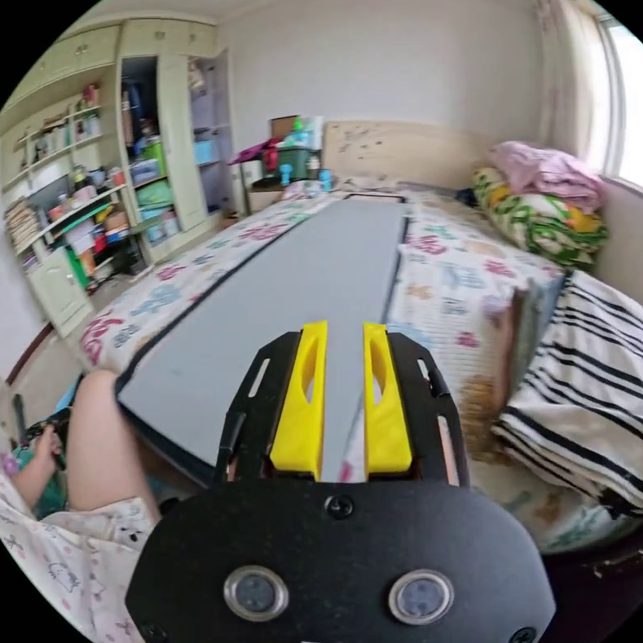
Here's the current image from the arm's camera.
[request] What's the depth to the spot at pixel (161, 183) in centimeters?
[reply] Its depth is about 209.4 cm.
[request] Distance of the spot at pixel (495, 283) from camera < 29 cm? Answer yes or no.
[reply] no
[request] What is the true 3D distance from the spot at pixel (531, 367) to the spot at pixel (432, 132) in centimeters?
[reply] Roughly 253.4 cm.
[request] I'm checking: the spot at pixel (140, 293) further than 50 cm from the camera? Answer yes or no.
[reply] yes
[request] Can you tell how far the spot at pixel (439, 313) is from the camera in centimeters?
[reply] It's roughly 56.2 cm from the lens.
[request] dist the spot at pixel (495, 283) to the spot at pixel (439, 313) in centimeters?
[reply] Somewhere around 34.8 cm.
